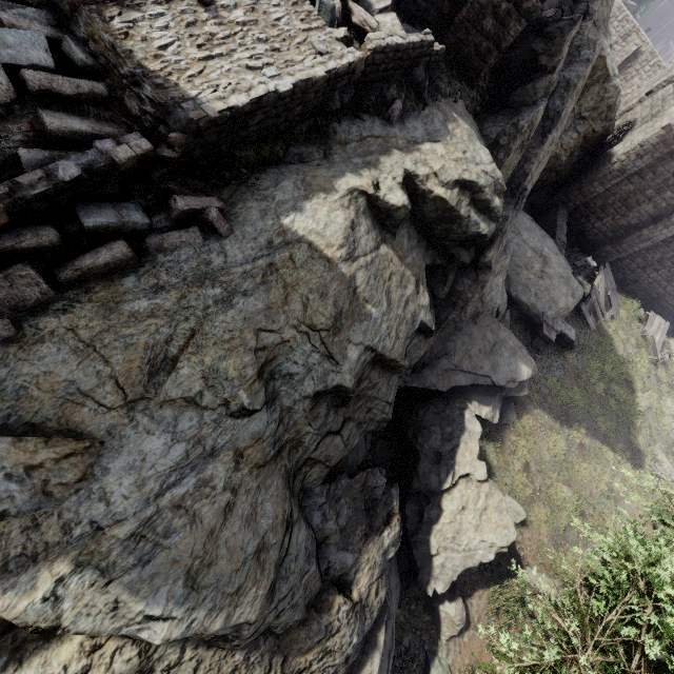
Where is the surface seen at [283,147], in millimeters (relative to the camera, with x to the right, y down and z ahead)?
(-857, -3046, 5430)

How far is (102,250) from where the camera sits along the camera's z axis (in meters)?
3.52

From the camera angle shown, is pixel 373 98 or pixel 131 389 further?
pixel 373 98

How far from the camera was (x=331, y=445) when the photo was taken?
5258 mm

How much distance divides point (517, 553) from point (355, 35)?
15.4 meters

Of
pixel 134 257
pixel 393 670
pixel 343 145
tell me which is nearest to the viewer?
pixel 134 257

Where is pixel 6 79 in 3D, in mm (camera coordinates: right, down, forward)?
(-3107, -2424, 3172)

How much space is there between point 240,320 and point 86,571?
2712 millimetres

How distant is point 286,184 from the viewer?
510 cm

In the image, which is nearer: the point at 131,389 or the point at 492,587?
the point at 131,389

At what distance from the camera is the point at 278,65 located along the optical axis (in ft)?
15.4

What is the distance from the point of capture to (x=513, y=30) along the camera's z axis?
7.21 metres

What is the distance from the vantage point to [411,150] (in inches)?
263

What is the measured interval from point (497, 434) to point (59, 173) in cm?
1468

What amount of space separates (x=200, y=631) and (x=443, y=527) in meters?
7.29

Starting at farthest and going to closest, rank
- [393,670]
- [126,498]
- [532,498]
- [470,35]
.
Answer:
[532,498]
[393,670]
[470,35]
[126,498]

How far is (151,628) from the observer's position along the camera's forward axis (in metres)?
3.17

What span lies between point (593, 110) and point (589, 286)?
9.59m

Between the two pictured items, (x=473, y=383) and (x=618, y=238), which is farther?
(x=618, y=238)

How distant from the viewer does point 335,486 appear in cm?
564

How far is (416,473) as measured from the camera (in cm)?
957

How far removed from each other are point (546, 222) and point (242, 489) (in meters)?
24.2

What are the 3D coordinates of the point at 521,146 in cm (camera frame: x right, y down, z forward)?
(490, -504, 893)
